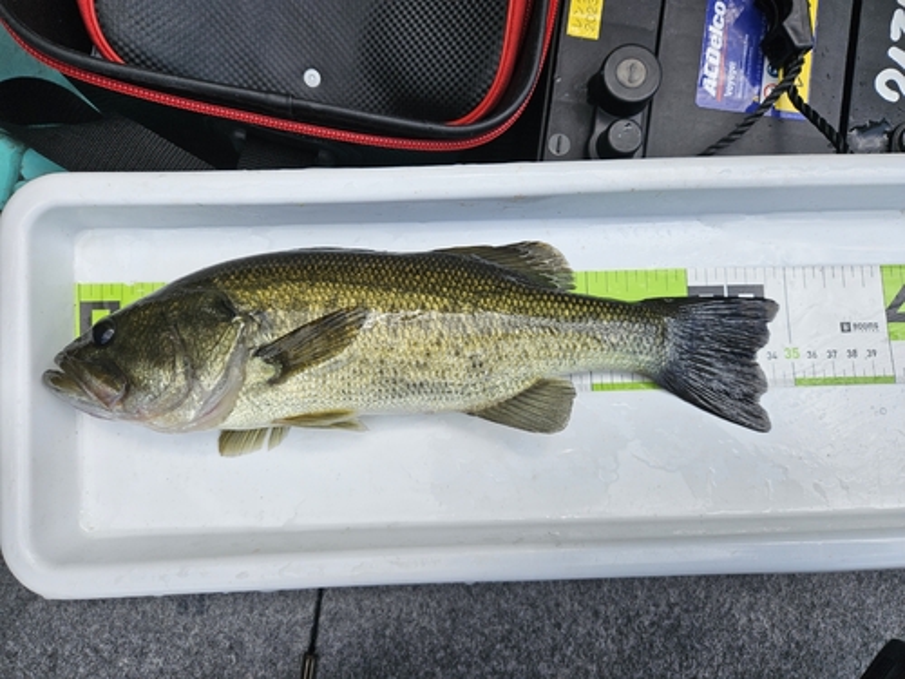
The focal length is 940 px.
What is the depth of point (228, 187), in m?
0.483
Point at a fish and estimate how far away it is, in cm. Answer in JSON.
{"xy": [400, 344], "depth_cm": 44.6}
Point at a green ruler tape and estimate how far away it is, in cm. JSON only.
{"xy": [105, 299], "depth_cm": 51.2}
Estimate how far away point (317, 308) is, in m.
0.444
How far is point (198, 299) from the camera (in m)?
0.447
